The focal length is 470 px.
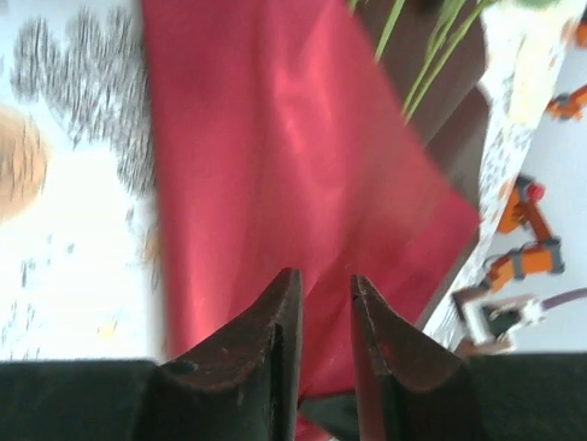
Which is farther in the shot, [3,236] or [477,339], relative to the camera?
[477,339]

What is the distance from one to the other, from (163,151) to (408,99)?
0.187 meters

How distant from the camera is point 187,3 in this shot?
170 mm

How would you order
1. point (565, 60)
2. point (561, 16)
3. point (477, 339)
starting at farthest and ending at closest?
point (565, 60), point (561, 16), point (477, 339)

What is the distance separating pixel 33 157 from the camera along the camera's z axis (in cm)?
15.8

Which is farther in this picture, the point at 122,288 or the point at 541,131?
the point at 541,131

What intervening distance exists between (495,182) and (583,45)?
0.263 meters

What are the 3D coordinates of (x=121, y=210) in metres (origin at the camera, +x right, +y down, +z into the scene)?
(-0.068, -0.004, 0.190)

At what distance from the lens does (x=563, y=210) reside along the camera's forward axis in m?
0.649

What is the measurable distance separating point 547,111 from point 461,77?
1.269ft

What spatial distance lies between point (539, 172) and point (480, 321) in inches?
16.18

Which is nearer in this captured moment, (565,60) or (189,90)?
(189,90)

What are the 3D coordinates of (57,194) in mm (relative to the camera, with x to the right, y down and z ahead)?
(-82, -9, 168)

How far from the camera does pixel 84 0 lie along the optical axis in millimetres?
150

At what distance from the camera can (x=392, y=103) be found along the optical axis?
30.5cm

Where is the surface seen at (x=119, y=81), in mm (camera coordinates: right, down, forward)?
(-61, -49, 169)

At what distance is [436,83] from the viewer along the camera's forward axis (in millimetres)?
328

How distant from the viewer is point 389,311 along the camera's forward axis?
0.106 meters

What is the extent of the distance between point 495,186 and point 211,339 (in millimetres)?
535

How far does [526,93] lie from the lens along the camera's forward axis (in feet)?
1.656

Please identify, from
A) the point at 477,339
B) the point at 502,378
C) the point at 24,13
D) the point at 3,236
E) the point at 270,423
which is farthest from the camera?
the point at 477,339

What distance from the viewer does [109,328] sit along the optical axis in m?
0.208

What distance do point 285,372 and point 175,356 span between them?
17.8 centimetres
